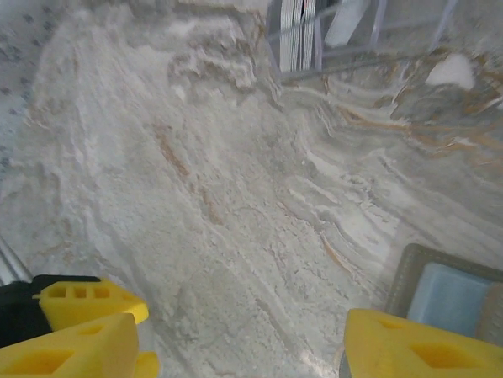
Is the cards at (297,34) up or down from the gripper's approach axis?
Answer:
Up.
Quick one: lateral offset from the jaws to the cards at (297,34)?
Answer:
1.2 inches to the right.
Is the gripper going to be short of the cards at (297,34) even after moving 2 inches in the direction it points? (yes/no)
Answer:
Yes.
